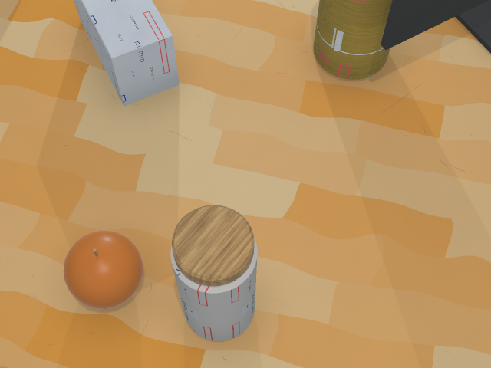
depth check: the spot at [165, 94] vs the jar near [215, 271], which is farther The spot at [165, 94]
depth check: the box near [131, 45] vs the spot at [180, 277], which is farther The box near [131, 45]
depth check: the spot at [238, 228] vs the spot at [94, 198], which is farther The spot at [94, 198]
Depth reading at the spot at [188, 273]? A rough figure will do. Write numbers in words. Forty-six centimetres
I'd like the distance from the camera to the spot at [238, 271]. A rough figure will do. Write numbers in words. Forty-six centimetres
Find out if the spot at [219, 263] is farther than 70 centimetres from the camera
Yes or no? No
